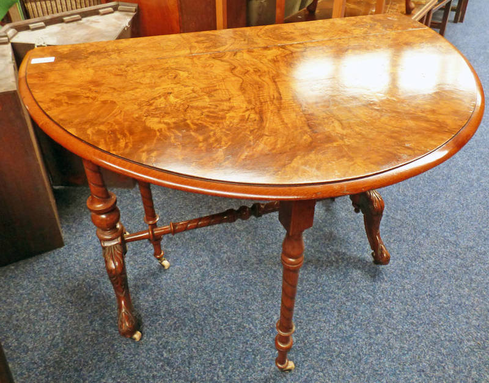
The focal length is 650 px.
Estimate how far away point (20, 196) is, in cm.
197.4
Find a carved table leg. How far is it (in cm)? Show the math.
Position in the image: (111, 246)
Edge pixels: (93, 163), (133, 338)
Span in the image = √((133 − 93)² + (338 − 163)²) = 180 px
Physical span ≈ 46.9 cm
Distance from the camera = focal length × physical span / span in the image = 650 × 46.9 / 180 = 169.4 cm
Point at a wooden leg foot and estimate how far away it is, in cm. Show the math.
Position in the image: (372, 222)
Edge pixels: (365, 191), (382, 264)
Span in the image = √((382 − 365)² + (264 − 191)²) = 75 px
Physical span ≈ 23.1 cm
Distance from the camera = focal length × physical span / span in the image = 650 × 23.1 / 75 = 200.2 cm
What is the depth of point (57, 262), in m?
2.095
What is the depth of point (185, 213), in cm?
231.3
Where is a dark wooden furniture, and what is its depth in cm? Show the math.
Position in the image: (254, 125)
Edge pixels: (56, 139), (481, 106)
Span in the image = √((481 − 56)² + (139 − 106)²) = 426 px
Physical span ≈ 97.9 cm
Distance from the camera = focal length × physical span / span in the image = 650 × 97.9 / 426 = 149.4 cm
